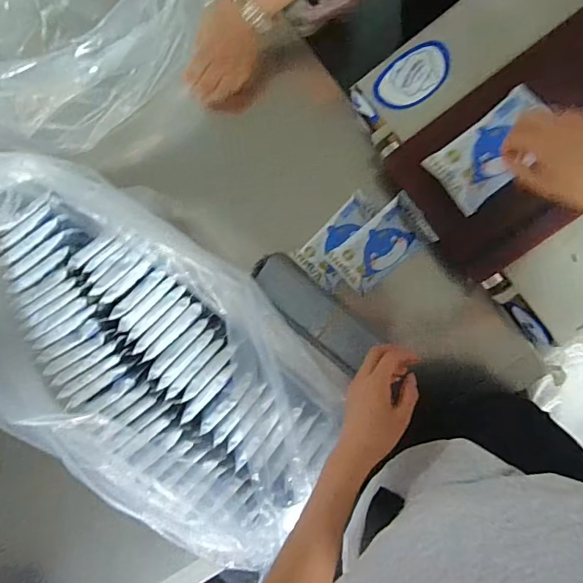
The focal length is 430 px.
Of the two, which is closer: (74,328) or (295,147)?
(74,328)

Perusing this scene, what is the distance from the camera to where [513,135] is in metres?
0.45

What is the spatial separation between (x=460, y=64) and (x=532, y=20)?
0.319 ft

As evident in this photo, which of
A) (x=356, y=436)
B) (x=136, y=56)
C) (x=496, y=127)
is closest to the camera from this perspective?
(x=356, y=436)

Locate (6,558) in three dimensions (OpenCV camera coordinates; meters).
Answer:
(-0.798, 0.742, 1.201)

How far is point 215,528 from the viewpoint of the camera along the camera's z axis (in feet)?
2.08

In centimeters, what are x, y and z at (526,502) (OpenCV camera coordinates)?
(13.0, 11.7, 25.0)

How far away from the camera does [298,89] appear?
2.187 ft

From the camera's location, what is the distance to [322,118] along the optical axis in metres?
0.68

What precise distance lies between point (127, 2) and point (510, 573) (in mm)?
675

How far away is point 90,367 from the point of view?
62.8 cm

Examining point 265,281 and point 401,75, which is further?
point 265,281

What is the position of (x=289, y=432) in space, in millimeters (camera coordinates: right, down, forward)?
(-5, 195, 609)

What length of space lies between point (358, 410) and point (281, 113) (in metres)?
0.47

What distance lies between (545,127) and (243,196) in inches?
16.93

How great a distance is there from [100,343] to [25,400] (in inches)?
4.81

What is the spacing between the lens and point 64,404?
2.108 feet

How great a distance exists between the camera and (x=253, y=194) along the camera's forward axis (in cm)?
70.7

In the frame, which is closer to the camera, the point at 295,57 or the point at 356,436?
the point at 356,436

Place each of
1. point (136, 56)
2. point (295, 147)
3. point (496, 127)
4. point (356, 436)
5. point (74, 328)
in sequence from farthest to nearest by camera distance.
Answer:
1. point (295, 147)
2. point (74, 328)
3. point (136, 56)
4. point (496, 127)
5. point (356, 436)

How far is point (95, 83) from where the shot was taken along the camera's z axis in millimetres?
555

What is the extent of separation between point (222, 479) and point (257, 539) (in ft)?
0.33

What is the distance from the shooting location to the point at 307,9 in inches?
46.49
